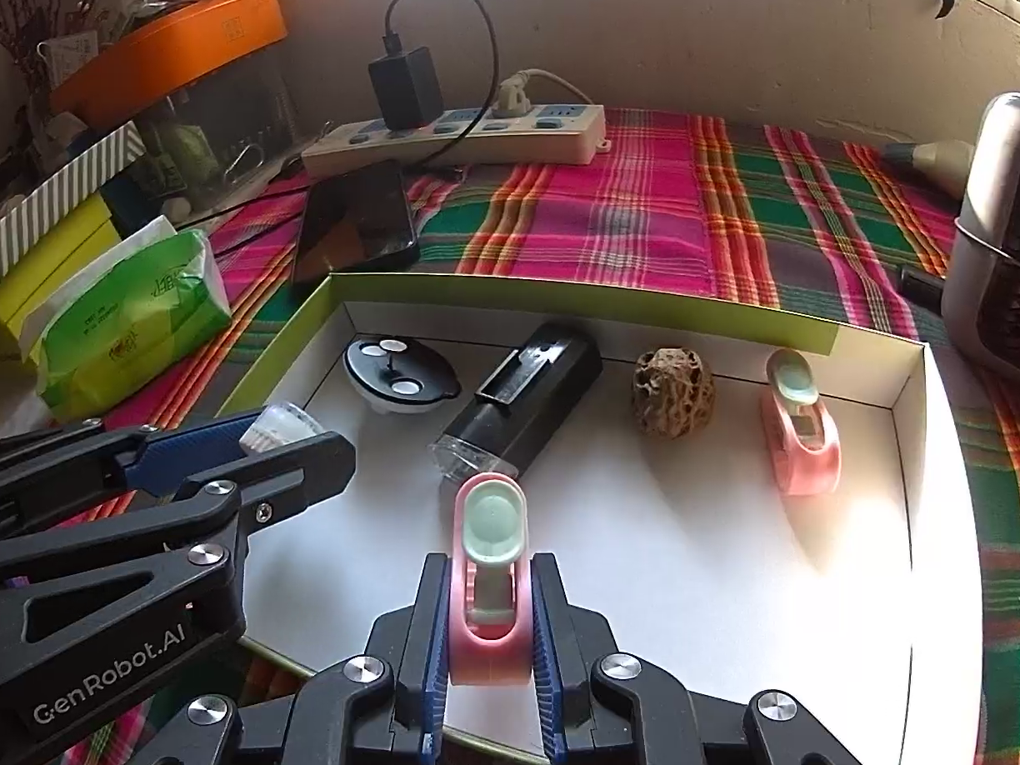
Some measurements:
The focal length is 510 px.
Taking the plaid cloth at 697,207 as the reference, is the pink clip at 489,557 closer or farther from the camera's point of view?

closer

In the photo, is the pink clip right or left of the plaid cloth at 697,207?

left

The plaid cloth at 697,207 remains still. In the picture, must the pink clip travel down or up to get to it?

up

